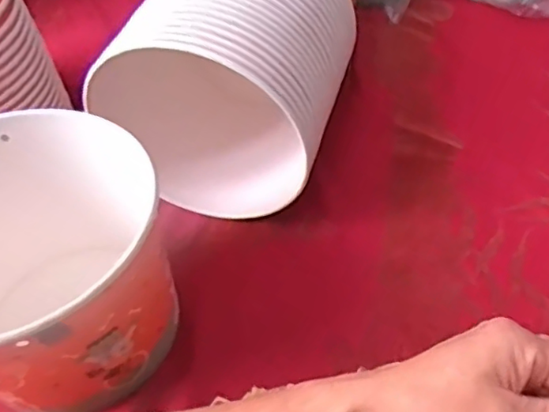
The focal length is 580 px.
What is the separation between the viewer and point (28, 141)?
0.424 metres

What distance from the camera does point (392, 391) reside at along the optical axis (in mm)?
276

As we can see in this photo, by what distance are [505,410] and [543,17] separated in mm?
533

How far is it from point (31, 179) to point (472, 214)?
337mm

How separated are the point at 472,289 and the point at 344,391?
0.190 m

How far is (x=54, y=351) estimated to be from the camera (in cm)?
32.7

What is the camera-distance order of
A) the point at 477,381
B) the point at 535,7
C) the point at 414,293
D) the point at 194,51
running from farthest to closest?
1. the point at 535,7
2. the point at 414,293
3. the point at 194,51
4. the point at 477,381

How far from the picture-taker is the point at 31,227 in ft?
1.548

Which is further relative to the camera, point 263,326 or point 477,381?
point 263,326

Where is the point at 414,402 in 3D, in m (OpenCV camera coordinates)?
(0.067, 0.094, 0.270)

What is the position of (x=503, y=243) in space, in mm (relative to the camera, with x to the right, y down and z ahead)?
(188, 31, 454)

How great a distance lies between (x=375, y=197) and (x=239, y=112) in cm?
13.6

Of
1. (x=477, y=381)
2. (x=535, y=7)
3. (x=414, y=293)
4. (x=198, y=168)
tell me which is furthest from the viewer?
(x=535, y=7)

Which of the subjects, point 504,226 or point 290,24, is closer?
point 290,24

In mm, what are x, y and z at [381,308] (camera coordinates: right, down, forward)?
(82, 77, 433)

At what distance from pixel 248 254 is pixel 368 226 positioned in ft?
0.330

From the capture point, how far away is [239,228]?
490 millimetres

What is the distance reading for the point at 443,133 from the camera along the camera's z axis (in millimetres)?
542

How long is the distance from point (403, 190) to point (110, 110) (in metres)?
0.241

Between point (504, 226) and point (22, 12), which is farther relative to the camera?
point (22, 12)

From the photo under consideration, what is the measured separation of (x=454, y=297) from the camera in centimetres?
42.8

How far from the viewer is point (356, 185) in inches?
19.95

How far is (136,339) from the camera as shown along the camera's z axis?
1.219 feet
